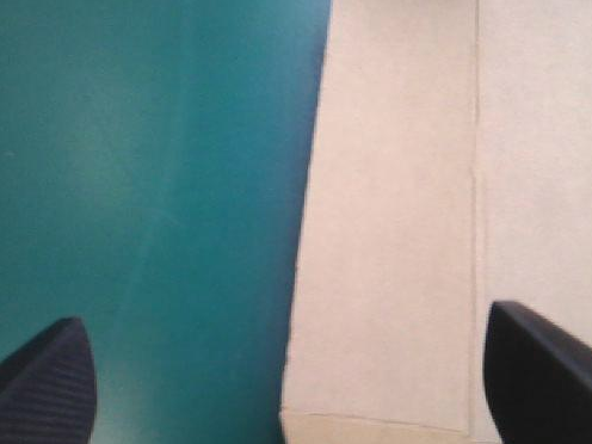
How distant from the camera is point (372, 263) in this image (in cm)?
31.8

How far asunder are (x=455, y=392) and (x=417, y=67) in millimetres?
194

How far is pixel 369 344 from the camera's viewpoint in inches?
11.81

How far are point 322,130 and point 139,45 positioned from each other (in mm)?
153

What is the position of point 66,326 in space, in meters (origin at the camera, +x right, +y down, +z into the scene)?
(-0.043, 0.019, 0.110)

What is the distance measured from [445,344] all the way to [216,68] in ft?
0.734

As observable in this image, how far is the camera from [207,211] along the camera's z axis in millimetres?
348

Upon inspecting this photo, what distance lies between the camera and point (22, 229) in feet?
1.141

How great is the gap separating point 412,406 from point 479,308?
0.065 m

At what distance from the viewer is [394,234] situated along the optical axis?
1.073ft

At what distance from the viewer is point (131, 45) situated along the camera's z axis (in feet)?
1.307

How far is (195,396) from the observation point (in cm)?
30.8

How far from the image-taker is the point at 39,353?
0.099m

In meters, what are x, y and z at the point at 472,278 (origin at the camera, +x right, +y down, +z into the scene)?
(0.096, 0.031, 0.327)

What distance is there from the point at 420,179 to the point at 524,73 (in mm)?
106

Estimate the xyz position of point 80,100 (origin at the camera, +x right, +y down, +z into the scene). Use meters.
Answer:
(-0.141, -0.080, 0.382)

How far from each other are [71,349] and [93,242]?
0.248 m

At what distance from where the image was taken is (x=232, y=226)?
0.343 metres
